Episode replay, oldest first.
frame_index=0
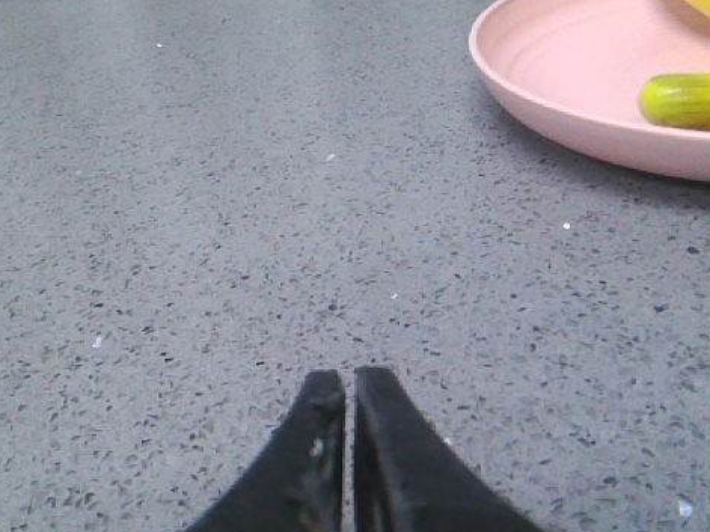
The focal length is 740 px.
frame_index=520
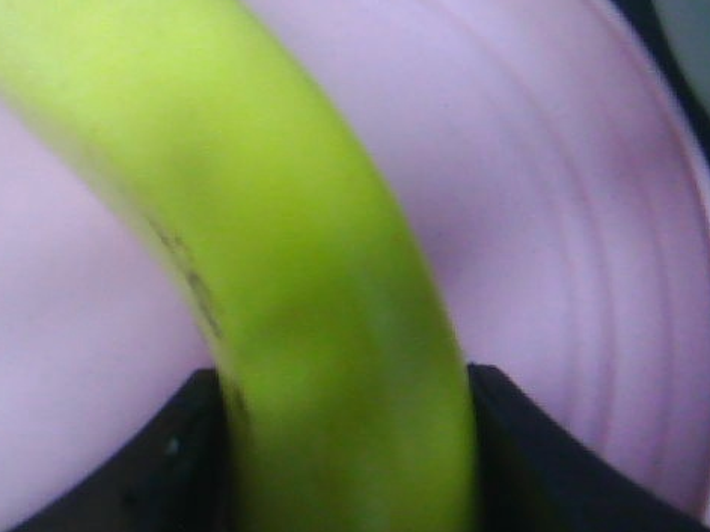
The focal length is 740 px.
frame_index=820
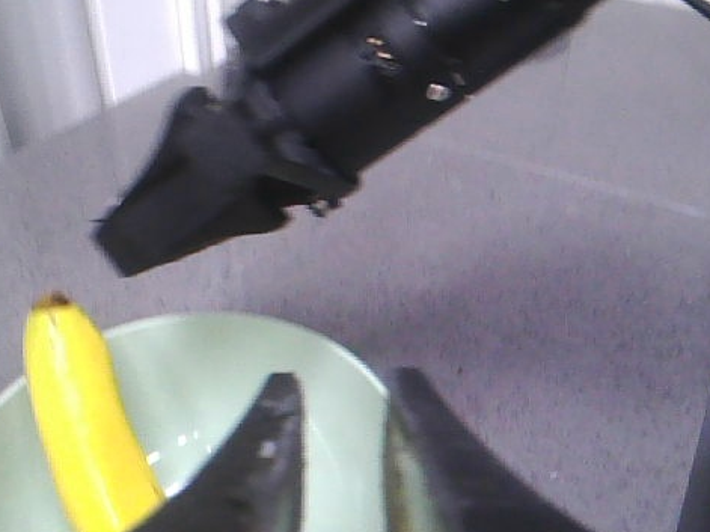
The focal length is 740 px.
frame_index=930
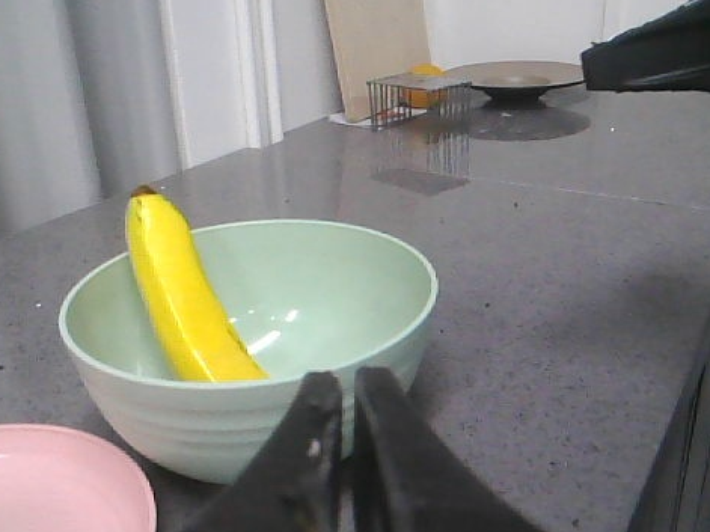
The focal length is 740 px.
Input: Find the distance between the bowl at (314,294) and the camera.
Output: The z-distance from the camera to the bowl at (314,294) is 0.488 m.
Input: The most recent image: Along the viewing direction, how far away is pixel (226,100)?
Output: From the look of it, pixel (226,100) is 0.954 m from the camera.
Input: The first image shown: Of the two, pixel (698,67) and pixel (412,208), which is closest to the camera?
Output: Of pixel (698,67) and pixel (412,208), the camera is closer to pixel (412,208).
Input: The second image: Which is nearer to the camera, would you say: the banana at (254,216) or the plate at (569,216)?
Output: Between the banana at (254,216) and the plate at (569,216), the lens is nearest to the banana.
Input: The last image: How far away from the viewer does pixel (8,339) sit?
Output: The range from the camera to pixel (8,339) is 0.543 m.
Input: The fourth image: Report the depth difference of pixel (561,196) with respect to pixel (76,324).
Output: The front-to-back separation from pixel (76,324) back to pixel (561,196) is 0.419 m.
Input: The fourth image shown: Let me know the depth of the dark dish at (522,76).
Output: The range from the camera to the dark dish at (522,76) is 1.255 m.
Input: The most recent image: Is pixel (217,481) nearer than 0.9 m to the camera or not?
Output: Yes
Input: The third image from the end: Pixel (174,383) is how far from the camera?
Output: Looking through the camera, pixel (174,383) is about 0.138 m away.
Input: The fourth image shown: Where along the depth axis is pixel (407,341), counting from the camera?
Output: The z-distance from the camera to pixel (407,341) is 0.357 m.
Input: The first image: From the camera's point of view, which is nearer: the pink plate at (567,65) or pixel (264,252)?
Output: Between pixel (264,252) and the pink plate at (567,65), the nearer to the camera turns out to be pixel (264,252).
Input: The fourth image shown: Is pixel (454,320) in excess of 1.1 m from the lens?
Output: No
